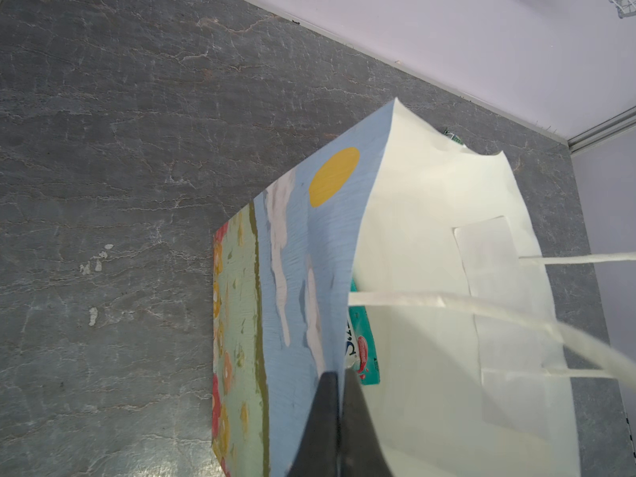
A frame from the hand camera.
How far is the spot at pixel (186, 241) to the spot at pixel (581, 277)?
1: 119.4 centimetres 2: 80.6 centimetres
2: 80.6 centimetres
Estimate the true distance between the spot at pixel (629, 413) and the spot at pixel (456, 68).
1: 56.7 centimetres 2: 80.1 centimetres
2: 80.1 centimetres
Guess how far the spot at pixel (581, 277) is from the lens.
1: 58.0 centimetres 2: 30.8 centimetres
1: 58.0 centimetres
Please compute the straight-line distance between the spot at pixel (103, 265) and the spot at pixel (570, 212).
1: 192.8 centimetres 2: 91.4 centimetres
2: 91.4 centimetres
